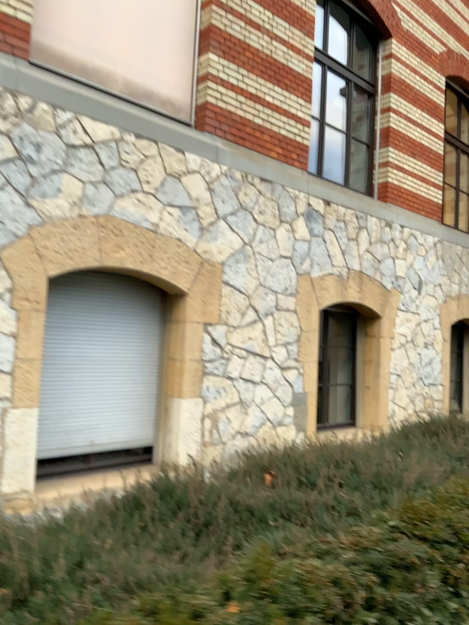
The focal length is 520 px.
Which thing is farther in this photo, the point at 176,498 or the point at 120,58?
the point at 120,58

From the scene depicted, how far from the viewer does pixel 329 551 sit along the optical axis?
1.43 metres

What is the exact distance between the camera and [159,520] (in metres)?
2.91

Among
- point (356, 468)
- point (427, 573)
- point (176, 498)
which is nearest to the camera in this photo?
point (427, 573)

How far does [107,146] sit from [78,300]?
1300mm

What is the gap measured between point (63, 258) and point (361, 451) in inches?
108

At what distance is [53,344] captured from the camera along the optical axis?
4.27 m

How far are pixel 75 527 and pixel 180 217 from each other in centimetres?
294

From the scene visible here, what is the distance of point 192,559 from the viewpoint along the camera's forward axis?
2.43 metres

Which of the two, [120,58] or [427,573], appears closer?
[427,573]

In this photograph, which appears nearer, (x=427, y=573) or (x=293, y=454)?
(x=427, y=573)

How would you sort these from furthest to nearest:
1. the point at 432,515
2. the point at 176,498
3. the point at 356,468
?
the point at 356,468 → the point at 176,498 → the point at 432,515

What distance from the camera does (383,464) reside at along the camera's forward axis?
3.71 meters

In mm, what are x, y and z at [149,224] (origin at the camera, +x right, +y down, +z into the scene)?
(-733, -703, 4531)

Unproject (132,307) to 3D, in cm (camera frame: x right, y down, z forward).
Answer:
(-94, 2, 484)

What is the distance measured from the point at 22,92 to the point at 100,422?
2711 mm

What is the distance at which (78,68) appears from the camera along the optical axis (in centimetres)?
434

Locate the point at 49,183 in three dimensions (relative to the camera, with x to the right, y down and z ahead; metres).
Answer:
(-1.38, -0.92, 3.90)

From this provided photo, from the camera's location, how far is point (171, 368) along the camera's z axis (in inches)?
192

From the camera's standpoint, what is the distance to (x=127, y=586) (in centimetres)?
218

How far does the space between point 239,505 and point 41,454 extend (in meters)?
1.98

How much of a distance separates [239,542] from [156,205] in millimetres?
2959

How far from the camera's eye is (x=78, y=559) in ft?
7.68
